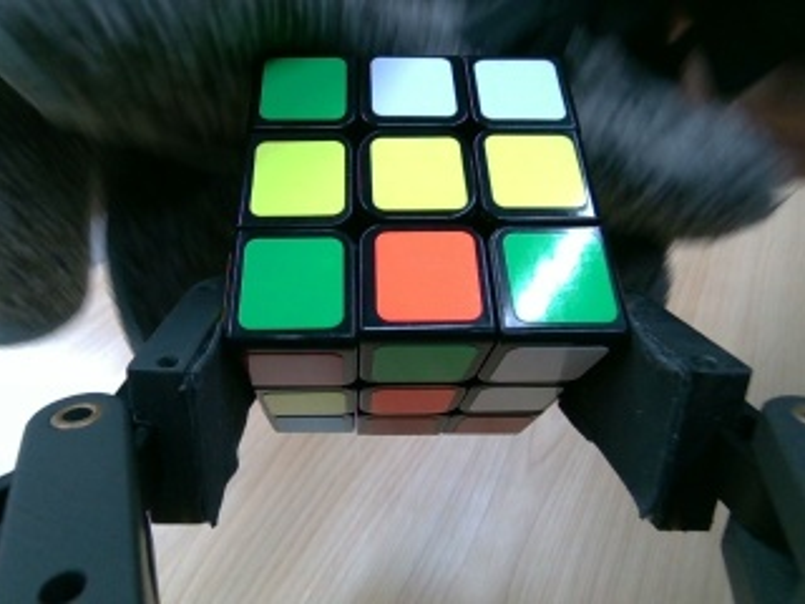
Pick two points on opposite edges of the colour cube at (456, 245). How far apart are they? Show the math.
Actual size ≈ 5.8 cm
Opposite edges: (237, 245), (605, 245)
Size in the image = 605 − 237 = 368 px
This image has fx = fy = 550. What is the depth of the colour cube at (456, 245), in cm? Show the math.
Depth = focal length × actual size / size in the image = 550 × 5.8 / 368 = 8.7 cm
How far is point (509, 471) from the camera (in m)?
0.25
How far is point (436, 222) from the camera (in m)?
0.09
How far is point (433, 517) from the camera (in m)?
0.24
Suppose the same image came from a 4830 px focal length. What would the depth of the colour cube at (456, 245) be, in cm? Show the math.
Depth = focal length × actual size / size in the image = 4830 × 5.8 / 368 = 76.1 cm
